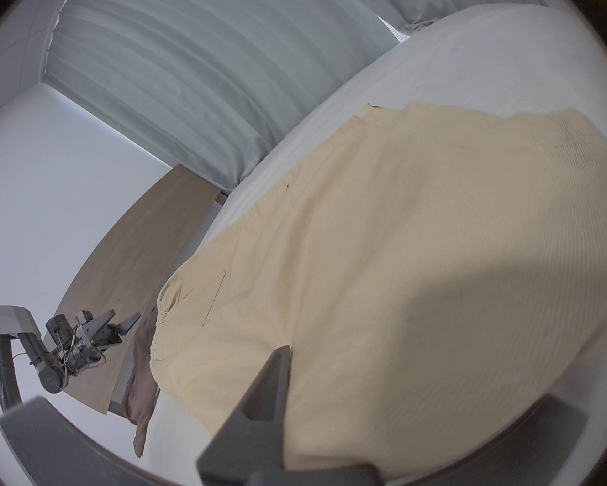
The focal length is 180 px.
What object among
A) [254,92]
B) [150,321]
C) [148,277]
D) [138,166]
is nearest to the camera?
[150,321]

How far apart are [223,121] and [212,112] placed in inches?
3.47

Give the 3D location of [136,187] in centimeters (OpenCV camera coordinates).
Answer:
(-106.2, -37.5, 88.8)

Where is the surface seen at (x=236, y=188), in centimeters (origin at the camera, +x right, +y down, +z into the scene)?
(-46.0, -38.5, 120.9)

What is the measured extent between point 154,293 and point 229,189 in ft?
2.893

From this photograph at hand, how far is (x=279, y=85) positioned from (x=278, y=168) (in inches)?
29.62

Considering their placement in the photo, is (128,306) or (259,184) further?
(128,306)

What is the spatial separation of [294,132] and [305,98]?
0.970ft

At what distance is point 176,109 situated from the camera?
33.77 inches

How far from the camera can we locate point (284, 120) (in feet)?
3.128

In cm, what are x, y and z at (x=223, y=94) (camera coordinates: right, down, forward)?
(-43.6, -85.5, 82.8)

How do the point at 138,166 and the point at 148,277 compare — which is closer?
the point at 148,277

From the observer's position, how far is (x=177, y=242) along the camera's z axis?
914 millimetres

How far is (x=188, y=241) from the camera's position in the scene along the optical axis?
0.986m

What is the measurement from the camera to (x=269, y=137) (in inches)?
40.61

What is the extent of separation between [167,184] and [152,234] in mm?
392

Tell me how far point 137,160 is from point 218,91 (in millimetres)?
757

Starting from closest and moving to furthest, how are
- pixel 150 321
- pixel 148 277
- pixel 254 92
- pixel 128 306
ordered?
pixel 150 321, pixel 128 306, pixel 148 277, pixel 254 92

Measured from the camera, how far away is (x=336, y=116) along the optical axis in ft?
1.103

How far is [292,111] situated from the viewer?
92.0 centimetres

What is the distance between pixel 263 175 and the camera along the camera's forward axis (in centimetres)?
57.7

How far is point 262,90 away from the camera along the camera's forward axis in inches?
32.46

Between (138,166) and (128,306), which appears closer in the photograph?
(128,306)
